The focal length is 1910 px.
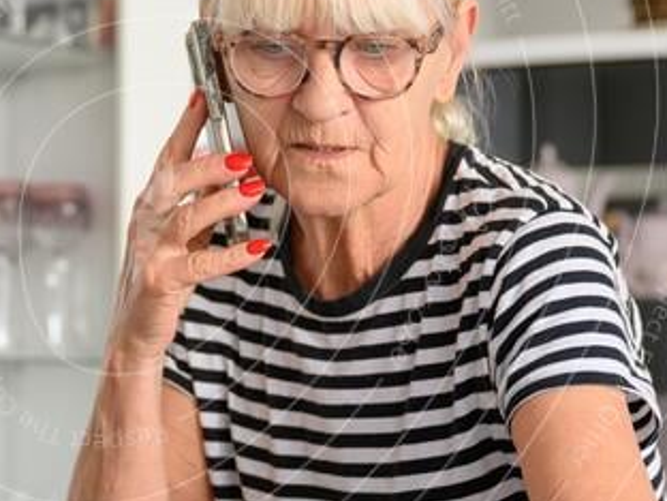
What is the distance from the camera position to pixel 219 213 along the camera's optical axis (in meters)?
1.16

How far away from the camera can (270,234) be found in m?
1.35

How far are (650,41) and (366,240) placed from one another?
5.83 ft

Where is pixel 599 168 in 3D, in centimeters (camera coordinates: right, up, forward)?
(42, 13, 310)

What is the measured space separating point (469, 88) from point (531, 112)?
0.16 meters

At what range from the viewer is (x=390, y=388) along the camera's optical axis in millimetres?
1270

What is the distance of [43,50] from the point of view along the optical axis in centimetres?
266

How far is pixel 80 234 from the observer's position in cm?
266

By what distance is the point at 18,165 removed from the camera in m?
2.70

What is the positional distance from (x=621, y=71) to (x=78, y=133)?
91 cm

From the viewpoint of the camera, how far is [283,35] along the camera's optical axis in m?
1.15

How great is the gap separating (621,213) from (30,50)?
0.99 m

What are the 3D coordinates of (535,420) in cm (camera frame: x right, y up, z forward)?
(11, -9, 105)

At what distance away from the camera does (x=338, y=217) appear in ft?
4.22

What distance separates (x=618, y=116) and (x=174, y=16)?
2.65 ft

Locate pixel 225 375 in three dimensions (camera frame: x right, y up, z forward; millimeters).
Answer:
(-75, -87, 1334)

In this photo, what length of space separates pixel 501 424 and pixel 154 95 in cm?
151

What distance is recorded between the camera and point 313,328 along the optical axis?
4.29ft
